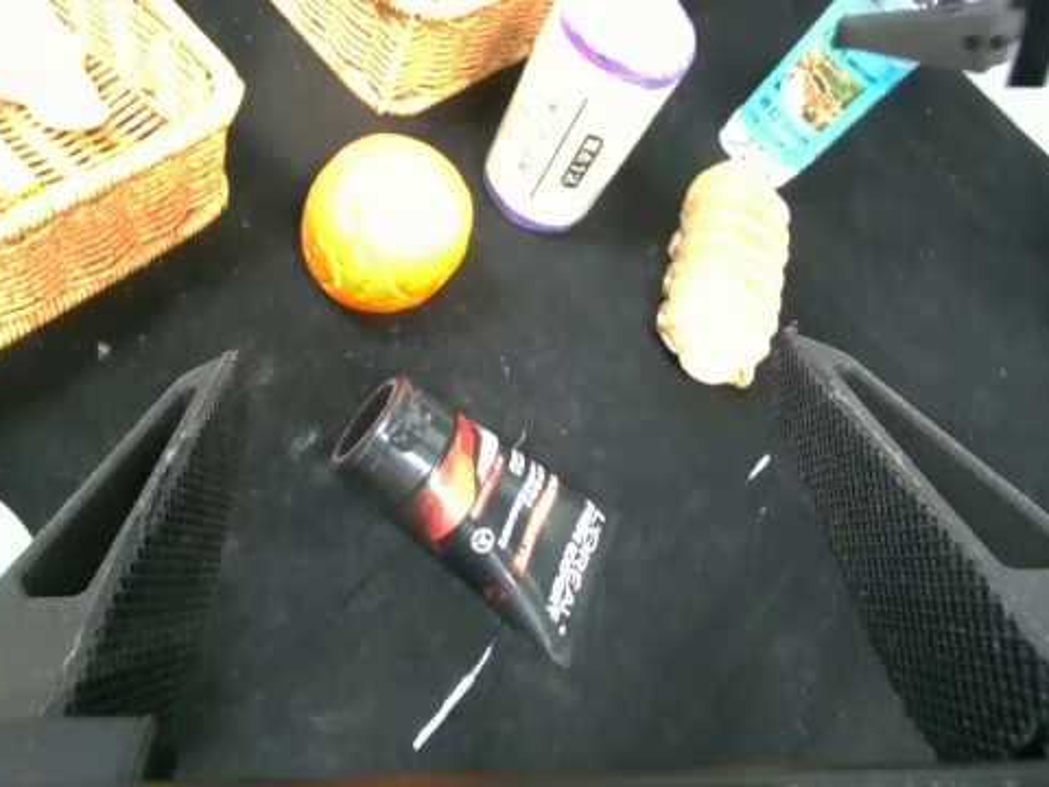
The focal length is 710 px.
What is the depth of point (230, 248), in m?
0.323
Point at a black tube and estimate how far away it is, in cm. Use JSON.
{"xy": [477, 519], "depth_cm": 27.3}
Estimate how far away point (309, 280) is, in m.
0.330
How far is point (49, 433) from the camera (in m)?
0.267
